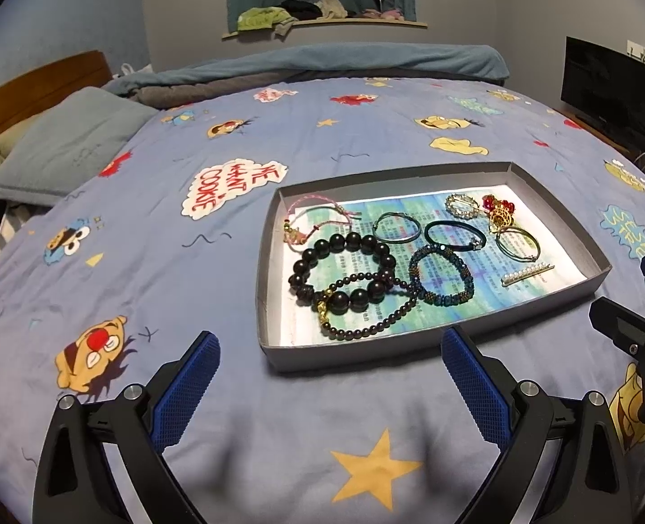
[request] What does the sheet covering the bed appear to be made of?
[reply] It appears to be made of a soft woven fabric, such as cotton.
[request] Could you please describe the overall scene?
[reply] The scene is a bedroom in which a bed with a blue-purple cartoon-print cover fills most of the view, and a grey tray holding several bracelets and other jewellery lies on it. Black gripper fingers with blue textured pads extend into the foreground. A grey pillow and a wooden headboard are on the left, a black screen stands on the right, and some cloth items lie on a ledge at the back.
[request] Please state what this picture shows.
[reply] The picture shows a shallow grey tray of bracelets and other jewellery resting on a bed with a cartoon-print cover, with black gripper jaws in the foreground.
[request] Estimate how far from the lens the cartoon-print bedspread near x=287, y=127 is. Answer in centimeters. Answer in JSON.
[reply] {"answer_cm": 52.0}
